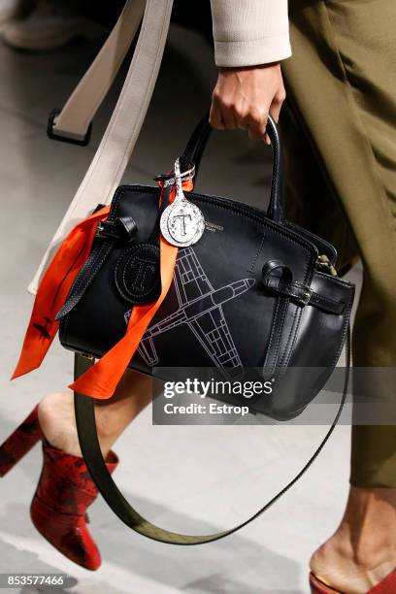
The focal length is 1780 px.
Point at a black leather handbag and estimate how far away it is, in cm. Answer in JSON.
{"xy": [210, 305], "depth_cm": 182.7}
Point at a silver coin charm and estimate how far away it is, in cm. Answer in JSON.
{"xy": [181, 218], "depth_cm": 183.4}
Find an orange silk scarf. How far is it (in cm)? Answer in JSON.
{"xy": [58, 295], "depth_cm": 193.7}
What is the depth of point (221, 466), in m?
2.415
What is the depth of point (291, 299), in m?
1.813
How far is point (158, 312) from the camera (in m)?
1.843
